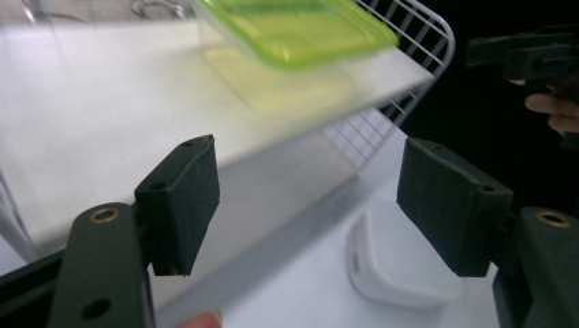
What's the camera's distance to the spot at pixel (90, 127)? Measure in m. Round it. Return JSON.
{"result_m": 0.16}
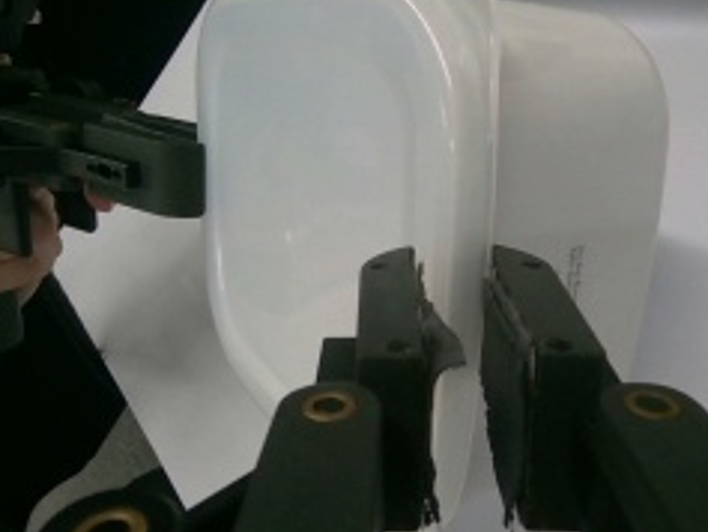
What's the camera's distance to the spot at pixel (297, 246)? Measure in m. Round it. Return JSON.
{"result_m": 0.17}
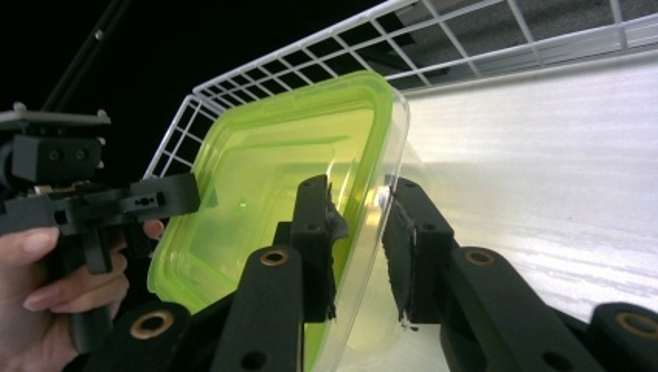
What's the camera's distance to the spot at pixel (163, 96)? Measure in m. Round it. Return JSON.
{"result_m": 1.02}
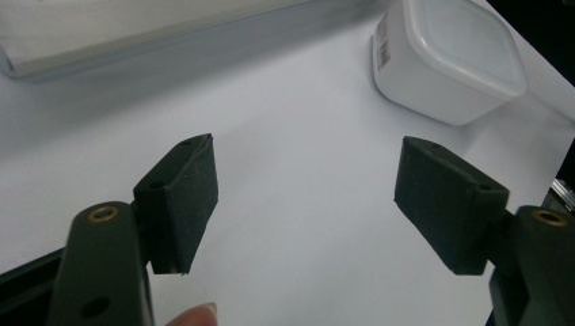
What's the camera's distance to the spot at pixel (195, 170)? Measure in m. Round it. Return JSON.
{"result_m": 0.09}
